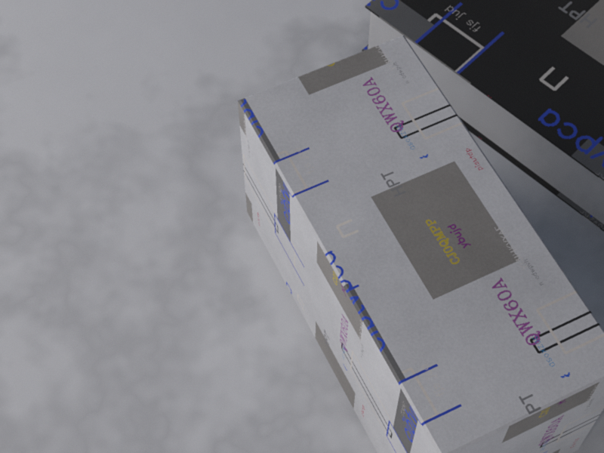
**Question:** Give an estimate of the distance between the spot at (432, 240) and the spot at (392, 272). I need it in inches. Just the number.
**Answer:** 0.7

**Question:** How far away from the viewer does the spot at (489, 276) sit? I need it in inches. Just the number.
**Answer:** 13.7

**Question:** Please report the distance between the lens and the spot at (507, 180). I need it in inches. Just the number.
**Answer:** 17.8

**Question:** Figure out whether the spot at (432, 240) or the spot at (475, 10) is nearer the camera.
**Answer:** spot at (432, 240)

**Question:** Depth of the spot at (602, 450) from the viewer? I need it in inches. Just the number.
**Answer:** 15.7

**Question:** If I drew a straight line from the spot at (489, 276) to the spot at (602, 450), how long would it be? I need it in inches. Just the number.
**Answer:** 3.6

